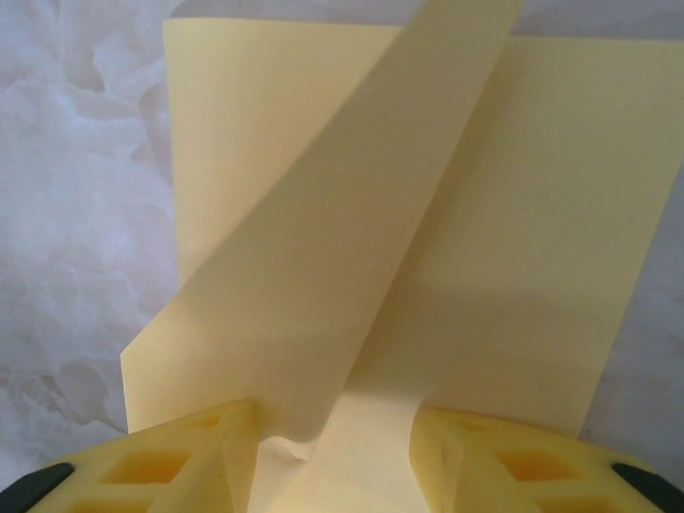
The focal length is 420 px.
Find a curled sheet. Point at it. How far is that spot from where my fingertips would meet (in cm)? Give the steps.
Where the fingertips would meet: at (345, 419), depth ≈ 9.3 cm
Curled sheet: at (419, 207), depth ≈ 7.6 cm
Forward = object depth - fingertip depth = 7.6 - 9.3 = -1.7 cm
Right of the fingertips ≈ 1.3 cm
Down from the fingertips ≈ -4.5 cm
Total distance = sqrt(forward^2 + right^2 + down^2) = sqrt((-1.7)^2 + 1.3^2 + (-4.5)^2) = 5.0 cm
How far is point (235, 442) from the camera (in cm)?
7.7
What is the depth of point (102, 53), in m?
0.098
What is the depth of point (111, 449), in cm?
6.8
